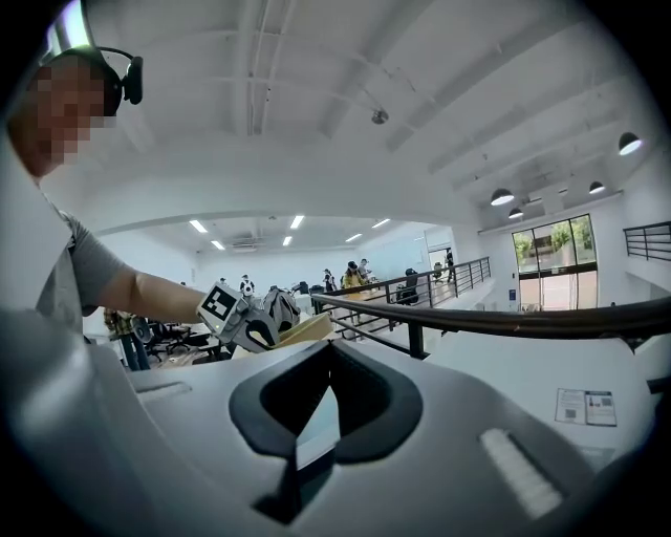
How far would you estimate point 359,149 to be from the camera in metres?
2.660

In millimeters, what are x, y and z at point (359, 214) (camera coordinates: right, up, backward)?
(450, 837, -2576)

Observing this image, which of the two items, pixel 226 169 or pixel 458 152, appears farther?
pixel 458 152

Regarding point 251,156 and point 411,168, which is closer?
point 251,156

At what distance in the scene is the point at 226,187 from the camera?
179.9 cm

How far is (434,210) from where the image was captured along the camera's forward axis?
3.417m

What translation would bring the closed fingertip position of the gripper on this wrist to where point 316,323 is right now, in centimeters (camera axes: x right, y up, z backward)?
(-3.0, -8.4, -24.8)

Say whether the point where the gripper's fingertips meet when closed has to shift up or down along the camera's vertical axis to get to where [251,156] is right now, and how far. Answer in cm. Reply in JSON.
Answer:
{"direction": "up", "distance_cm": 163.9}

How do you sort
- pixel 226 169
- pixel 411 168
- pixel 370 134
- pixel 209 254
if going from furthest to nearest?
pixel 209 254
pixel 411 168
pixel 370 134
pixel 226 169

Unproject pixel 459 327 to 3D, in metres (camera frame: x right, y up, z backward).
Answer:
(0.457, -0.227, -0.458)

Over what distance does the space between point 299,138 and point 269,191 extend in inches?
44.45

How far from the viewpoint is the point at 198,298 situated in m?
0.287

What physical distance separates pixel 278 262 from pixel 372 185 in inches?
144.79

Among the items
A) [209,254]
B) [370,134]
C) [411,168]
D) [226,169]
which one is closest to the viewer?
[226,169]

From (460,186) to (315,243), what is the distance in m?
4.921

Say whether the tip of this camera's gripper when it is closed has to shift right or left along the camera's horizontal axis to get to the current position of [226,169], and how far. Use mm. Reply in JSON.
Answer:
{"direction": "left", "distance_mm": 1471}

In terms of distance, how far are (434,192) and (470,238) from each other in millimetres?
2584

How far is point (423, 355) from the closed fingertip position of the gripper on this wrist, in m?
0.785

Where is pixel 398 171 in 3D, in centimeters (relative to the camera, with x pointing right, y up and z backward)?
(144.3, 201.1, -300.8)

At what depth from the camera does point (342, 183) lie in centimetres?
247.9

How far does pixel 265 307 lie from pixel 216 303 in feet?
4.637

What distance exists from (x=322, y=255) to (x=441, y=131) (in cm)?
454.6

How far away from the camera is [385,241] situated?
534.3cm

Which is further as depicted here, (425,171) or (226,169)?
(425,171)

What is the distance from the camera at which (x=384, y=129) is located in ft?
7.549

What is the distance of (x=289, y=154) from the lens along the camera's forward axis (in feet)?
7.081

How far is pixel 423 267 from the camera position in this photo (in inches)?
184.25
